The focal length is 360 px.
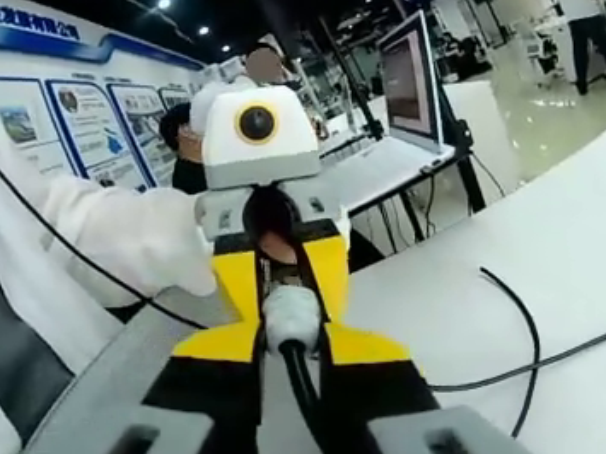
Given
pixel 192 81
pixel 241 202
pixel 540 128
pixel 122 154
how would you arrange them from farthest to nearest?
1. pixel 192 81
2. pixel 540 128
3. pixel 122 154
4. pixel 241 202

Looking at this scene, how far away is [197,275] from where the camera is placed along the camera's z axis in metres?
0.319

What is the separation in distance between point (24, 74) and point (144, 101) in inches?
46.58

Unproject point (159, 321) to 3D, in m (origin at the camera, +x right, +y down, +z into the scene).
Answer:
(-0.132, 0.093, 0.312)

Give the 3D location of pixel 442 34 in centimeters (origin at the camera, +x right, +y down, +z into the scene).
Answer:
(216.7, -282.5, 458.1)

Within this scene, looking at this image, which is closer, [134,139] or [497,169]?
[497,169]

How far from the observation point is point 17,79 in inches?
53.70

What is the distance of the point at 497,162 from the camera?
6.143 ft

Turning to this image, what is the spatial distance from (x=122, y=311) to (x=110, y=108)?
2286mm

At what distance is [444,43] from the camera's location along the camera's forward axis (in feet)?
15.155

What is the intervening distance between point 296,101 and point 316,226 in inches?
3.59

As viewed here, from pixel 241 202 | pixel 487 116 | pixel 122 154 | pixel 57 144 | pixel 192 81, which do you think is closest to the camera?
pixel 241 202

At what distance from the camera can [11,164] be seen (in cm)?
27.3

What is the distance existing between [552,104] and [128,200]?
385.6 centimetres

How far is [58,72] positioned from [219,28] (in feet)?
8.368

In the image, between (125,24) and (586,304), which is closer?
(586,304)

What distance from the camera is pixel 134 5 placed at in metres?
2.518

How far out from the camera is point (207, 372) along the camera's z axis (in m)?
0.086

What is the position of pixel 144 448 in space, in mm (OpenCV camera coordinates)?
(-28, 43, 53)

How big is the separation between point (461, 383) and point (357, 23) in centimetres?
483.5

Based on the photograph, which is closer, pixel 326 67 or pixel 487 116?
pixel 487 116

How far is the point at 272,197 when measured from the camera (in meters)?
0.236

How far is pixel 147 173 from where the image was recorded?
2.287 metres
